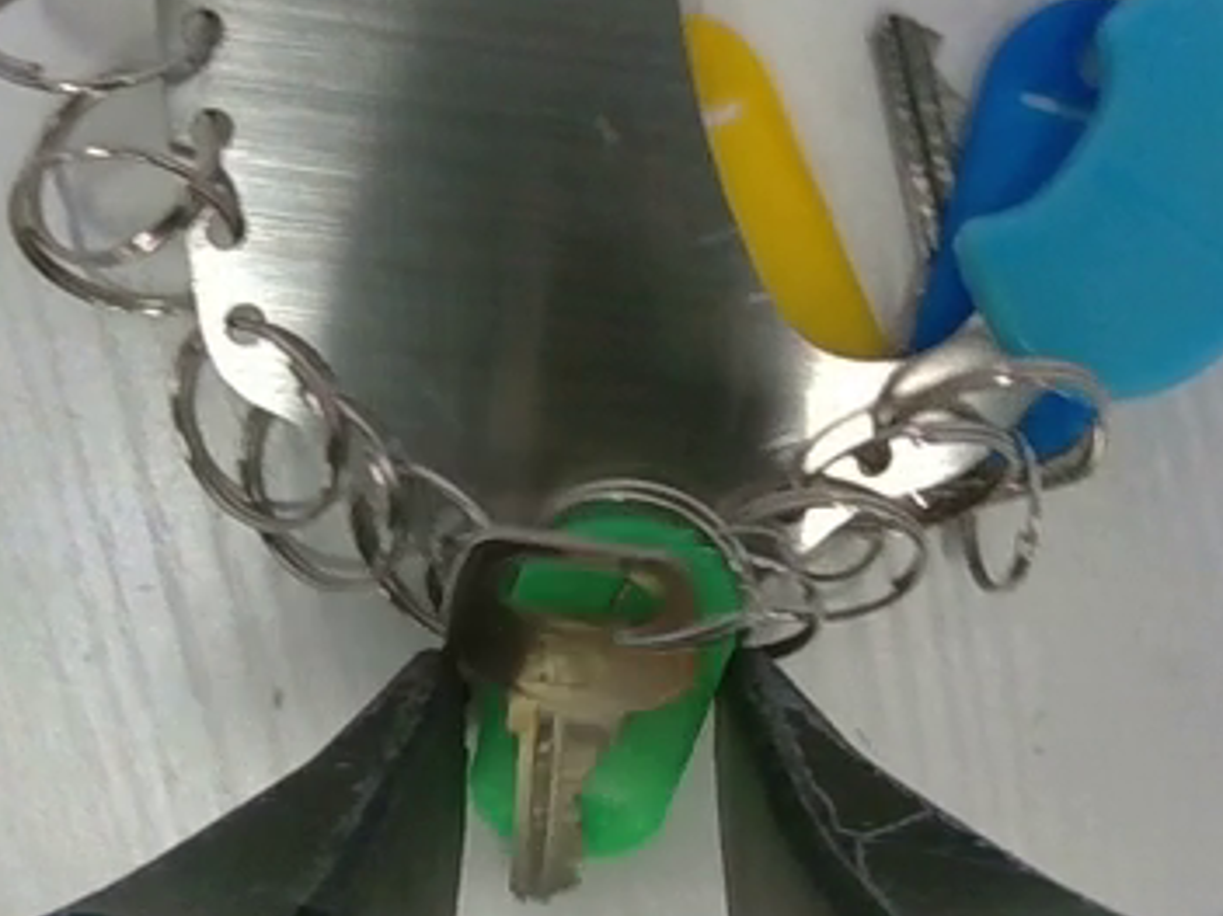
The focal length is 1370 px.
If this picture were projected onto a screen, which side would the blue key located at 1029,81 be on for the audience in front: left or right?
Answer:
right
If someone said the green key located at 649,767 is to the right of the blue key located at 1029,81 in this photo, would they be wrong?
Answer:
yes
